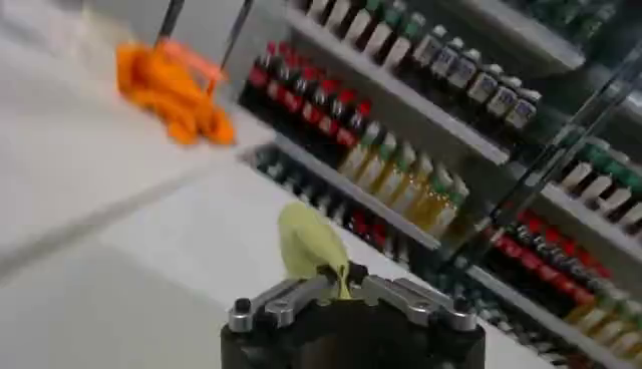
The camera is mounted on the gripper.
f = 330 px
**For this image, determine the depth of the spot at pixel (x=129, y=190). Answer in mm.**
389

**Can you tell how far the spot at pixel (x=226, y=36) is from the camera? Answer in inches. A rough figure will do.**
68

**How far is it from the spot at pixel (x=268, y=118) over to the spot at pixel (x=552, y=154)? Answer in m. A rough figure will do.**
0.87

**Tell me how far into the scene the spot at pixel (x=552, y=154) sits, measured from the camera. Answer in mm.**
932

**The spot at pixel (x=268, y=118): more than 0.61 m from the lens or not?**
yes

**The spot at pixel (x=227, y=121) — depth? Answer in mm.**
678

